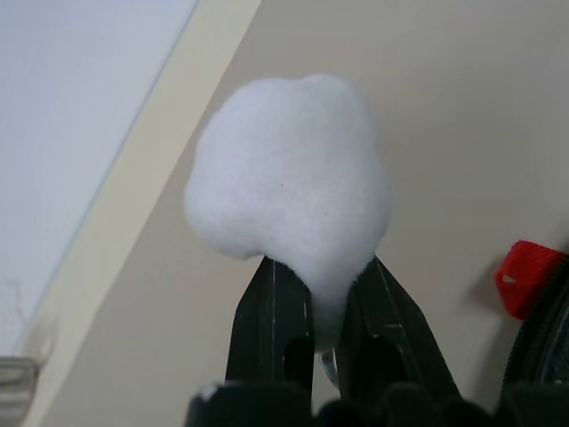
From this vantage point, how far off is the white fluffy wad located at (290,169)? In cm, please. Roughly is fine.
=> 7 cm
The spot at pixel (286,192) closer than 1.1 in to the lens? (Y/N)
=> N
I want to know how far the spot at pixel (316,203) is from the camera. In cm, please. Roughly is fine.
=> 7 cm
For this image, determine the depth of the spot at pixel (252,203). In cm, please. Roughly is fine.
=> 7 cm
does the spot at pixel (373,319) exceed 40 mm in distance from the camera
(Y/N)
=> Y
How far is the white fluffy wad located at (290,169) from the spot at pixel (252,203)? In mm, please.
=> 10 mm
